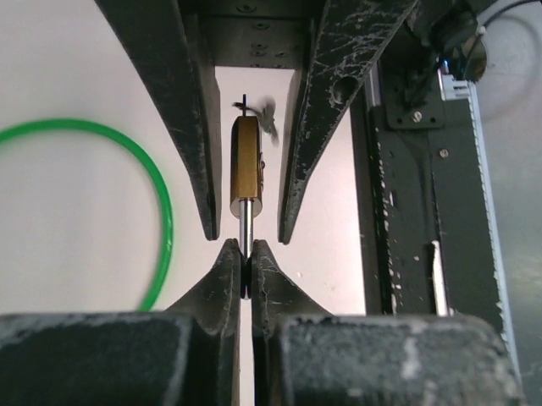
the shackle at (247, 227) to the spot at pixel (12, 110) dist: 43 centimetres.
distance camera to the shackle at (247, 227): 13 centimetres.
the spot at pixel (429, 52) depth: 42 centimetres.
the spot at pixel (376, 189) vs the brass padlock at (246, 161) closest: The brass padlock at (246, 161).
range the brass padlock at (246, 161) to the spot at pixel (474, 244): 38 centimetres.
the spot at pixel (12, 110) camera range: 42 centimetres.
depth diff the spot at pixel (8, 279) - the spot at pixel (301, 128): 26 centimetres.
